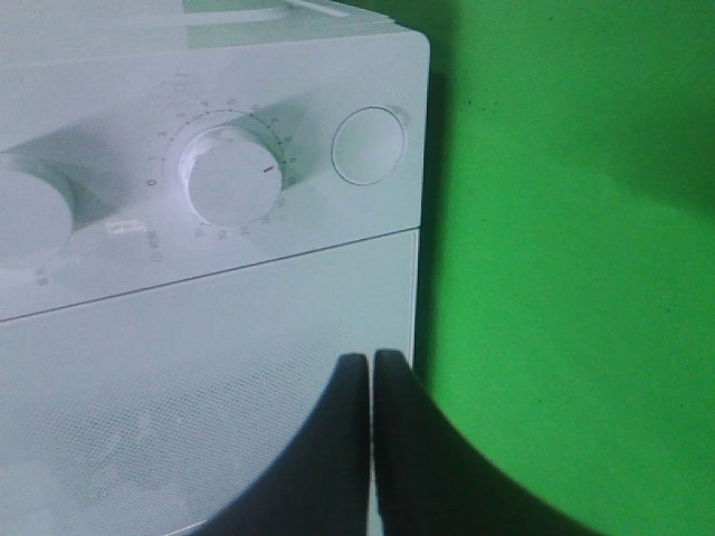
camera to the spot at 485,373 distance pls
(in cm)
Approximately 26.2 centimetres.

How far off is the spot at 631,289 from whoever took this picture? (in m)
Approximately 0.178 metres.

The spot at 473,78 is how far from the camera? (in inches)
Approximately 9.5 inches.

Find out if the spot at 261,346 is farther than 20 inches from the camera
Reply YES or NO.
NO.

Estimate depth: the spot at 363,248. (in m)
Approximately 0.268 metres.

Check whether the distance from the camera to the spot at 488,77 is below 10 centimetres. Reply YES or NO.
NO.

